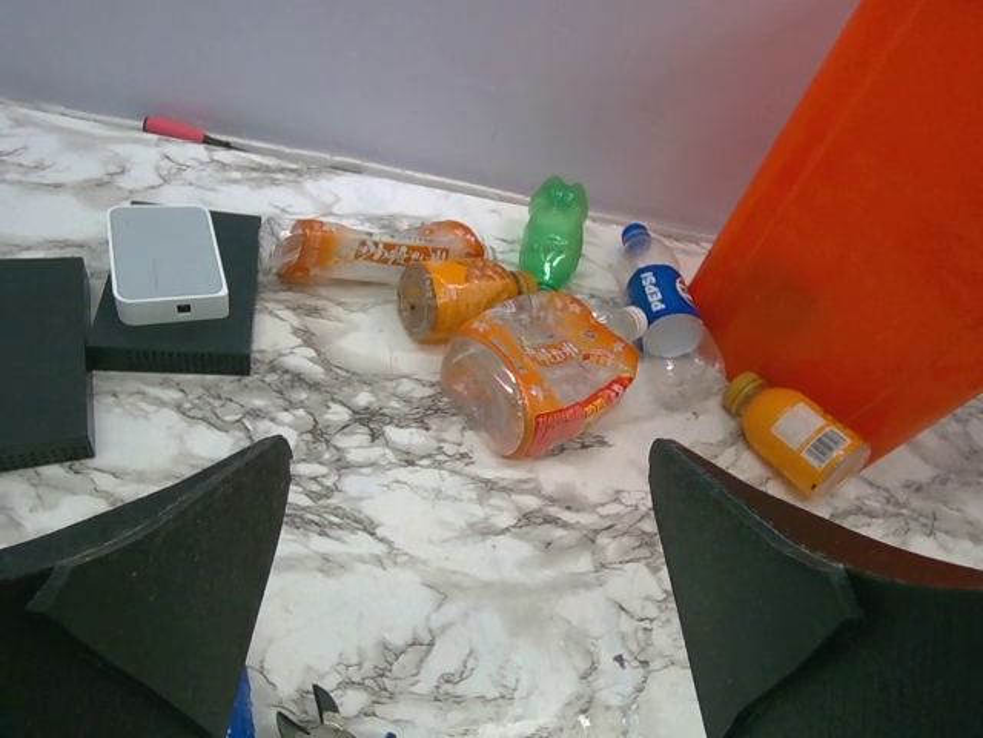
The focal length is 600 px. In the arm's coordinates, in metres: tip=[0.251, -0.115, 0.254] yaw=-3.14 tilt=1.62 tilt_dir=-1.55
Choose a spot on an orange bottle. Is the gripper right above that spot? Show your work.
Orange bottle: pixel (817, 452)
Where the gripper would land: (354, 711)
Offset right in the image ≈ 0.329 m
Offset up in the image ≈ 0.193 m
Image right, in the arm's axes = (cos(yaw), sin(yaw)) = (cos(-3.14), sin(-3.14)) = (-1.000, -0.002)
Image up, in the arm's axes = (-sin(yaw), cos(yaw)) = (0.002, -1.000)
Move = offset right × image right + offset up × image up = 0.329 × (-1.000, -0.002) + 0.193 × (0.002, -1.000) = (-0.329, -0.194) m
Target = tip + move = (0.251, -0.115) + (-0.329, -0.194) = (-0.078, -0.309) m
Length of the move = √((-0.329)² + (-0.194)²) = 0.382 m
Lined up (within 0.02 m)? 0.382 ≥ 0.02, so no
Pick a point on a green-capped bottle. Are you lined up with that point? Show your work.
Green-capped bottle: pixel (550, 249)
Where the gripper would land: (354, 711)
Offset right in the image ≈ 0.117 m
Offset up in the image ≈ 0.391 m
Image right, in the arm's axes = (cos(yaw), sin(yaw)) = (cos(-3.14), sin(-3.14)) = (-1.000, -0.002)
Image up, in the arm's axes = (-sin(yaw), cos(yaw)) = (0.002, -1.000)
Move = offset right × image right + offset up × image up = 0.117 × (-1.000, -0.002) + 0.391 × (0.002, -1.000) = (-0.116, -0.391) m
Target = tip + move = (0.251, -0.115) + (-0.116, -0.391) = (0.135, -0.506) m
Length of the move = √((-0.116)² + (-0.391)²) = 0.408 m
Lined up (within 0.02 m)? 0.408 ≥ 0.02, so no
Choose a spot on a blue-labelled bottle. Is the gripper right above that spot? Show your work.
Blue-labelled bottle: pixel (684, 360)
Where the gripper would land: (354, 711)
Offset right in the image ≈ 0.242 m
Offset up in the image ≈ 0.292 m
Image right, in the arm's axes = (cos(yaw), sin(yaw)) = (cos(-3.14), sin(-3.14)) = (-1.000, -0.002)
Image up, in the arm's axes = (-sin(yaw), cos(yaw)) = (0.002, -1.000)
Move = offset right × image right + offset up × image up = 0.242 × (-1.000, -0.002) + 0.292 × (0.002, -1.000) = (-0.241, -0.292) m
Target = tip + move = (0.251, -0.115) + (-0.241, -0.292) = (0.010, -0.407) m
Length of the move = √((-0.241)² + (-0.292)²) = 0.379 m
Lined up (within 0.02 m)? 0.379 ≥ 0.02, so no
